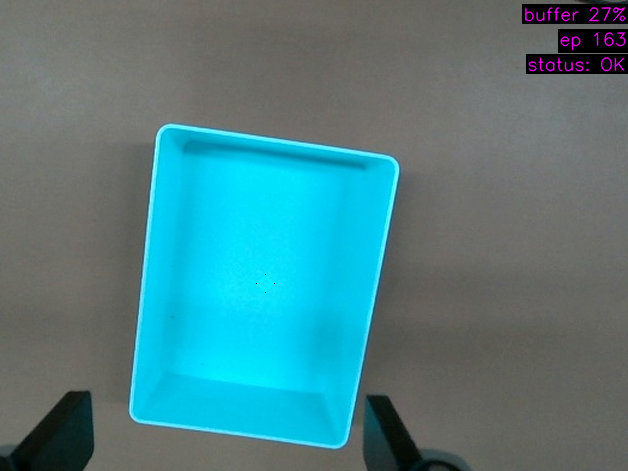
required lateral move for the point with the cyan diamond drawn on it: Right.
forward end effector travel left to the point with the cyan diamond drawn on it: 40 cm.
